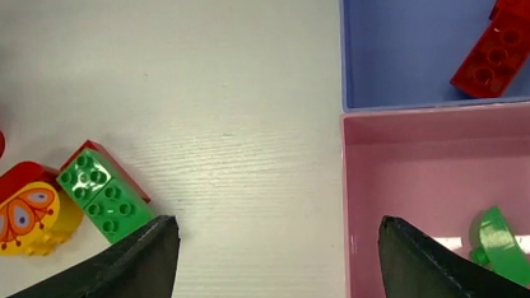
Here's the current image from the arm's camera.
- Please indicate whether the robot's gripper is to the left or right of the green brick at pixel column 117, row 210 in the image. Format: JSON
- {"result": "right"}
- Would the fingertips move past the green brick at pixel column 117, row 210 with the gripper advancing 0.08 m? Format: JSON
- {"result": false}
